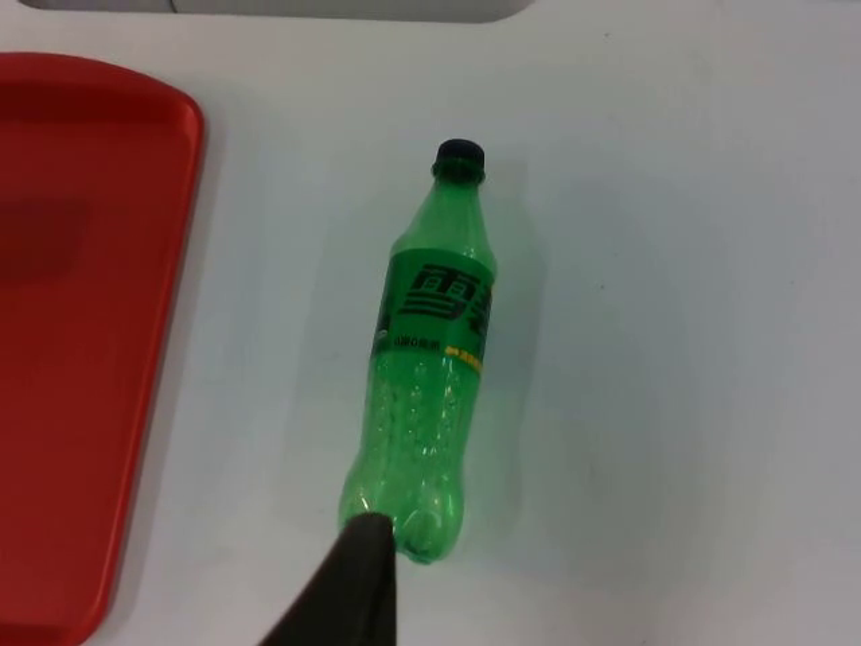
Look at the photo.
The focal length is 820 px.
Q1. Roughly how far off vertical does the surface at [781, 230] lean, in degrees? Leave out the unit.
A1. 90

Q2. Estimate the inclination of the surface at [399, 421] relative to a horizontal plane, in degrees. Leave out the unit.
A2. 12

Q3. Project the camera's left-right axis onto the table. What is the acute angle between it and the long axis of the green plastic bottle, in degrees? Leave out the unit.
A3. 80

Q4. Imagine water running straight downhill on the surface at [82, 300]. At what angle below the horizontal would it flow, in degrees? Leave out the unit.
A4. 0

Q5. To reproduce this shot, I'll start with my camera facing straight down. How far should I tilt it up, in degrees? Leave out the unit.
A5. 25

